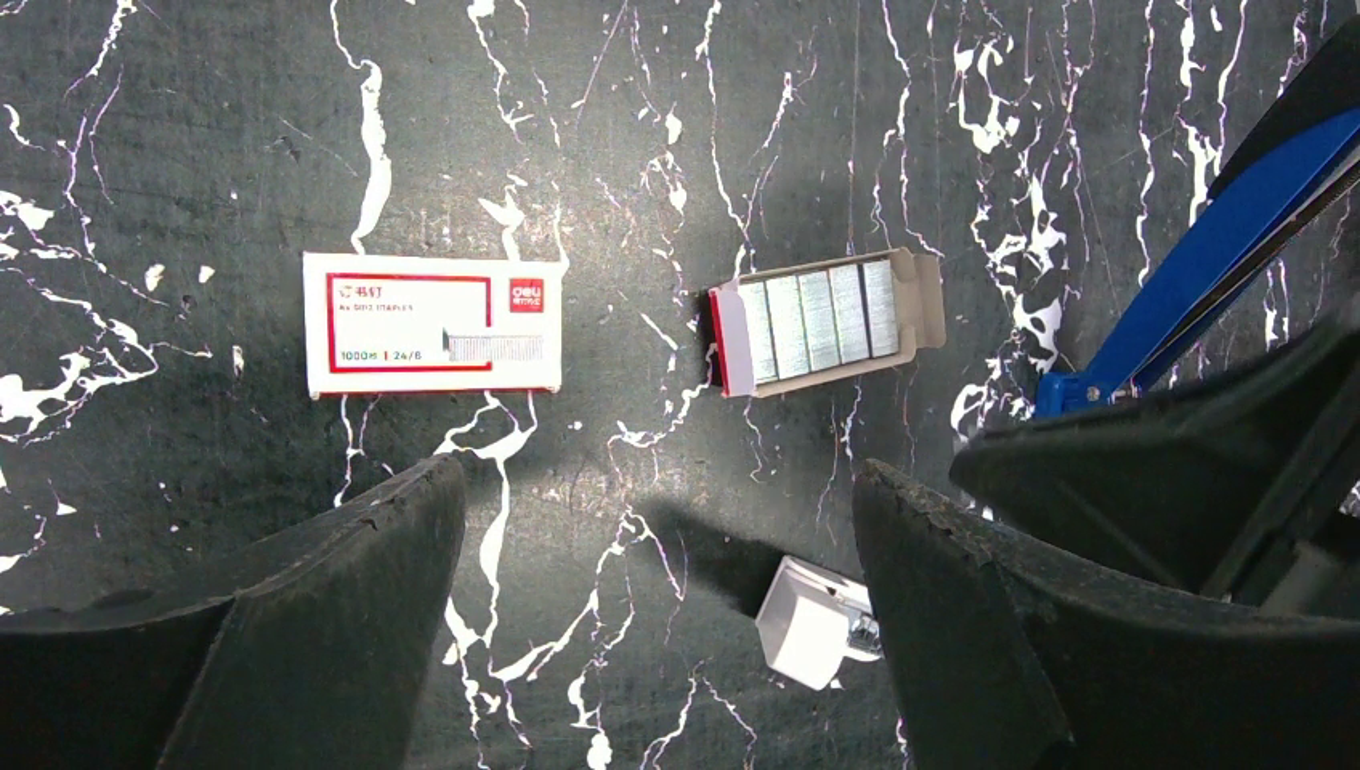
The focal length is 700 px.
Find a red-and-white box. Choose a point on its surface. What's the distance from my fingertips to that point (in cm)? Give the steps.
Where the fingertips would meet: at (656, 474), depth ~ 14.9 cm
Red-and-white box: at (427, 324), depth ~ 19.1 cm
Forward = object depth - fingertip depth = 19.1 - 14.9 = 4.2 cm
Right of the fingertips ~ -6.4 cm
Down from the fingertips ~ -3.6 cm
Distance = sqrt(forward**2 + right**2 + down**2) = sqrt(4.2**2 + (-6.4)**2 + (-3.6)**2) = 8.5 cm
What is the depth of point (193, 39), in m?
0.178
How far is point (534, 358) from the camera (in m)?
0.203
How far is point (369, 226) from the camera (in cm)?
19.8
